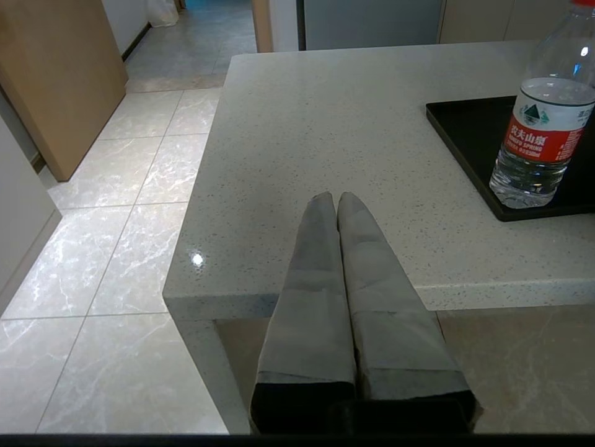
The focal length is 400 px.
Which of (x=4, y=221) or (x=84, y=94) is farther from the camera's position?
(x=84, y=94)

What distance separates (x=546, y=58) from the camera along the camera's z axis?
0.364 meters

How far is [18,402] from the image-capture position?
3.958ft

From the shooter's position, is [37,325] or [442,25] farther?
[442,25]

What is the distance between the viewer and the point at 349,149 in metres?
0.566

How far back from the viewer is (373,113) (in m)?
0.642

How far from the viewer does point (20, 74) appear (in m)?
1.744

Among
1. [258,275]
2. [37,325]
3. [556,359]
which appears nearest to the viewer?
[258,275]

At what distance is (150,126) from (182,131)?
23.8 centimetres

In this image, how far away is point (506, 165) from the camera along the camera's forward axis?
43.2cm

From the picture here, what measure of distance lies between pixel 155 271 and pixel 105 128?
4.404 ft

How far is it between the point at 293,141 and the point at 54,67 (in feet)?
6.462

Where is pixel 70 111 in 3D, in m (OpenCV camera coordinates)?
(-1.204, -0.594, 2.135)

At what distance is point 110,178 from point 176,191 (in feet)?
1.327

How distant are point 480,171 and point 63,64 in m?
2.282

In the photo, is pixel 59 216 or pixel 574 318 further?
pixel 59 216

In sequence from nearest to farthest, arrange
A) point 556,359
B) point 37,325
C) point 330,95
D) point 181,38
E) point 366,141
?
point 366,141
point 330,95
point 556,359
point 37,325
point 181,38

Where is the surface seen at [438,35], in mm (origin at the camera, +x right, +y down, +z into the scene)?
(618, -825, 1774)

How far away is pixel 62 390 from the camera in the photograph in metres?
1.227

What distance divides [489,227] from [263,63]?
1.888 feet

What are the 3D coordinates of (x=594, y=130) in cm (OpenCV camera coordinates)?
(41.1, -12.8, 55.5)

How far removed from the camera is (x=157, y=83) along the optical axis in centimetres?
297.0

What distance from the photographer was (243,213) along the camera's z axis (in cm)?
47.8
